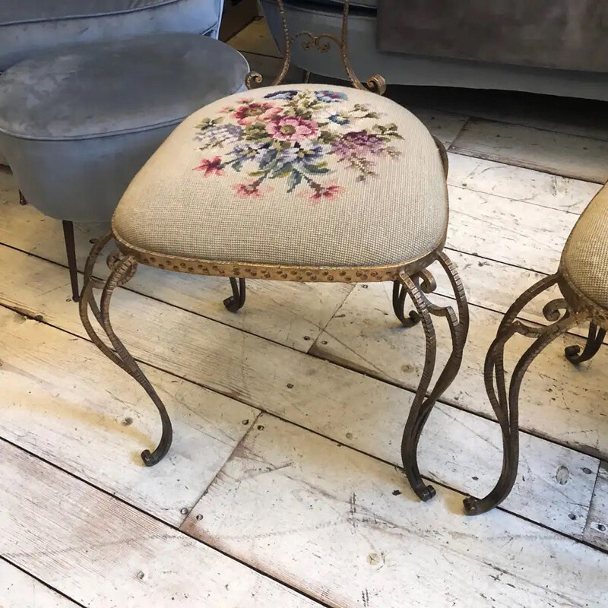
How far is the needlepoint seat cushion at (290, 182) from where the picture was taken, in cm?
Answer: Around 129 cm.
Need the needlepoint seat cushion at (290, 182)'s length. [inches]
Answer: Around 17 in.
